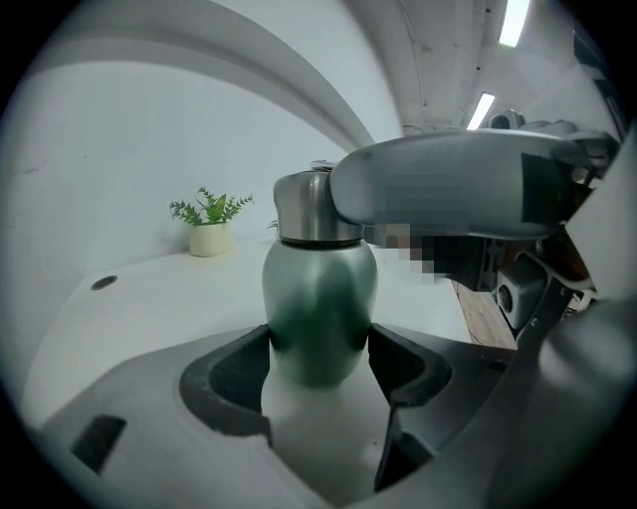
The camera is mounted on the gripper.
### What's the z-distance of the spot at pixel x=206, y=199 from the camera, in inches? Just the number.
13.3

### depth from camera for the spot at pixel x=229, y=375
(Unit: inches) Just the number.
1.7

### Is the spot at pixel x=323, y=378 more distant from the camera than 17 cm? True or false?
false

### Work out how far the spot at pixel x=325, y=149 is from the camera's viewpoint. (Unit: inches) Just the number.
31.9

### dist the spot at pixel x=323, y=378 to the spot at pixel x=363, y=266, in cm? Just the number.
7.5

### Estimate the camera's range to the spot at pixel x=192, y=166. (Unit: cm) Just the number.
32.1

